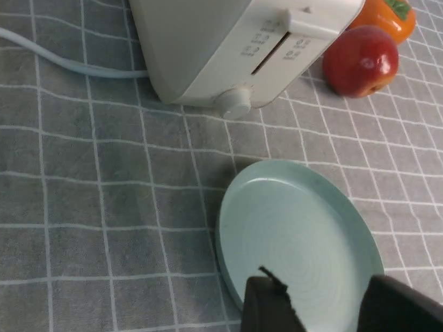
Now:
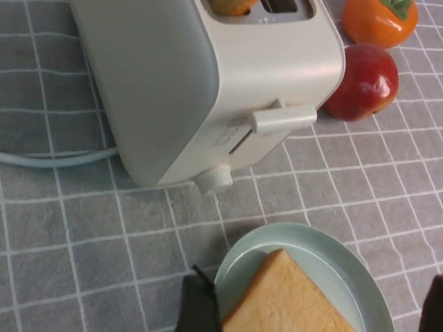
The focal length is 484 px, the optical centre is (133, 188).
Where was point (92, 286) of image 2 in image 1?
[113, 178]
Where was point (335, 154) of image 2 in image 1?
[336, 124]
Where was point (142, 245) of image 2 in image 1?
[160, 156]
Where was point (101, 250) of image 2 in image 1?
[122, 152]
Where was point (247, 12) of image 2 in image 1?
out of view
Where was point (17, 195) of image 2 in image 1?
[51, 88]
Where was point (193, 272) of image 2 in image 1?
[204, 188]
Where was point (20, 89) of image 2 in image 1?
[60, 4]
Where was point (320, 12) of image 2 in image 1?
out of view
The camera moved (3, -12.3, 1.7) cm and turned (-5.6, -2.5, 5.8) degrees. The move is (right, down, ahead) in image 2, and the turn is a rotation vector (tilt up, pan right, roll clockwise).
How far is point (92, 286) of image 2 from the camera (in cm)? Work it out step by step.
Same point in image 1: (113, 178)
Lens distortion: small
Corrected for the turn = (113, 178) rotated by (5.6, 2.5, -5.8) degrees = (131, 132)
Disparity in y = 132 - 286 = -154 px
Pixels from centre = 132 - 188 = -56 px
Depth = (focal length * move down - pixels from centre * move ahead) / disparity = (484 * (-12.3) - (-56) * 1.7) / (-154) = (-5953.2 - (-95.2)) / (-154) = -5858 / (-154) = 38.0 cm
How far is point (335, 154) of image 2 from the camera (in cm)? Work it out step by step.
Same point in image 1: (336, 124)
Lens distortion: small
Corrected for the turn = (336, 124) rotated by (5.6, 2.5, -5.8) degrees = (355, 51)
Disparity in y = 51 - 154 = -103 px
Pixels from centre = 51 - 188 = -137 px
Depth = (focal length * move down - pixels from centre * move ahead) / disparity = (484 * (-12.3) - (-137) * 1.7) / (-103) = (-5953.2 - (-232.9)) / (-103) = -5720.3 / (-103) = 55.5 cm
